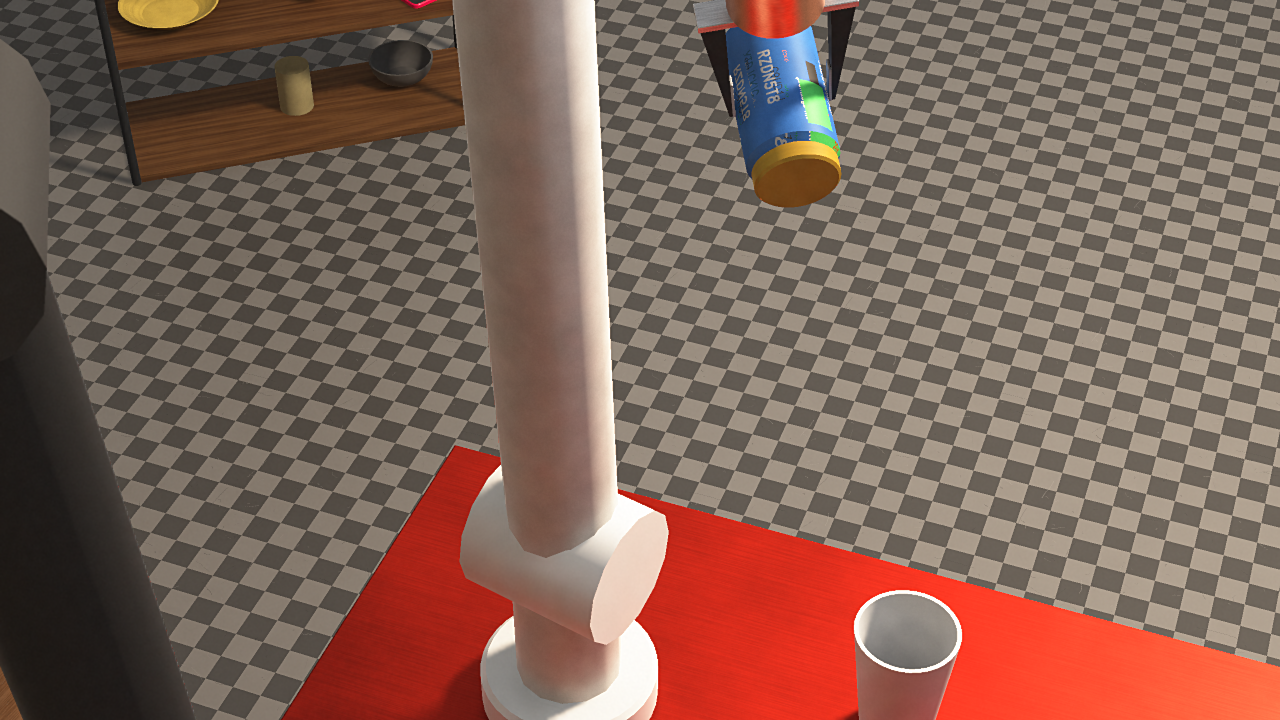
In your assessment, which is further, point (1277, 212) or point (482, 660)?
point (1277, 212)

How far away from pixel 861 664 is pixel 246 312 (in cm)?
166.8

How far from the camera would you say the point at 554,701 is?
4.749 ft

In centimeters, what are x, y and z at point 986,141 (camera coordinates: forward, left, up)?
(319.5, -54.5, 34.4)

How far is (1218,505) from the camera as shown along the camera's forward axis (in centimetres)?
260.5

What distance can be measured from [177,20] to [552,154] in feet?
6.831

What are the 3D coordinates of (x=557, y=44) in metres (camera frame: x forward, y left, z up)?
(1.063, 0.043, 0.165)

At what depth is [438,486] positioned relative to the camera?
1.656 m

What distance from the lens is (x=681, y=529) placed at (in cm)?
162.0

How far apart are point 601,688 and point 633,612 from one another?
3.21 inches

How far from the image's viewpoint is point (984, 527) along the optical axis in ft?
8.452

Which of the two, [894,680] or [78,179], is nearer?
[894,680]

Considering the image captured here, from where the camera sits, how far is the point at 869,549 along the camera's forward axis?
100.32 inches

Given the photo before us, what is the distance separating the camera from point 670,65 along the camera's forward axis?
3354mm

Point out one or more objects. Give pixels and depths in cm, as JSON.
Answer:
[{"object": "jar", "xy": [783, 117], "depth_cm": 139.3}]

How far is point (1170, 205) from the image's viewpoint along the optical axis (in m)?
3.072

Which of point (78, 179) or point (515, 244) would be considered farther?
point (78, 179)

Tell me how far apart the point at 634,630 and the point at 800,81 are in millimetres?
418
